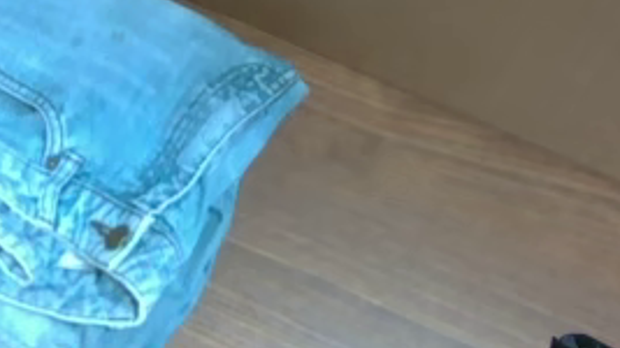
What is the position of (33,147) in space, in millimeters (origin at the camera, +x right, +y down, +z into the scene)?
(-174, -16, 458)

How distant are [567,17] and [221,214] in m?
0.238

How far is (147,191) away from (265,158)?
0.353 ft

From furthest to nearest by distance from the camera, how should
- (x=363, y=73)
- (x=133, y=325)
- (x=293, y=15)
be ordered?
1. (x=363, y=73)
2. (x=293, y=15)
3. (x=133, y=325)

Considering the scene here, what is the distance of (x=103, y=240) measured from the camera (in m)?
0.449

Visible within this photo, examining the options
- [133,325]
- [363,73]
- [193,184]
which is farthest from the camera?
[363,73]

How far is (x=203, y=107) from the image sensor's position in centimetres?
47.3

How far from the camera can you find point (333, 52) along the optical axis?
1.889ft

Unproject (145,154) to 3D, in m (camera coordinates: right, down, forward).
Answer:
(-0.105, -0.012, 0.473)

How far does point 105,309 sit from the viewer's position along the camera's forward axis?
43.3cm

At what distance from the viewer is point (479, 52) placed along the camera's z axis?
51.6cm

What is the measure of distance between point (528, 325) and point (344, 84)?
207 millimetres

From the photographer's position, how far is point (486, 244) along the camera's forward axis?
55.8cm

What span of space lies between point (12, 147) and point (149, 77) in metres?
0.098

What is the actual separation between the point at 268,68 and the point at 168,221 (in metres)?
0.127

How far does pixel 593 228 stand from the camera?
58.5 centimetres

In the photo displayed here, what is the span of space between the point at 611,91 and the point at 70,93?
34.2cm

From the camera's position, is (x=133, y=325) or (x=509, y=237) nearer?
(x=133, y=325)

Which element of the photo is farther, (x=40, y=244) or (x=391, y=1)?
(x=391, y=1)

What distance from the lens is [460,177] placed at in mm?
575

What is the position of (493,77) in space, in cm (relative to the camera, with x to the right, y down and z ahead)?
(12.2, -6.7, 53.6)

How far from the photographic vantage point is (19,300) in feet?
1.378

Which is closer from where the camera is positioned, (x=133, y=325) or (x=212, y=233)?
(x=133, y=325)
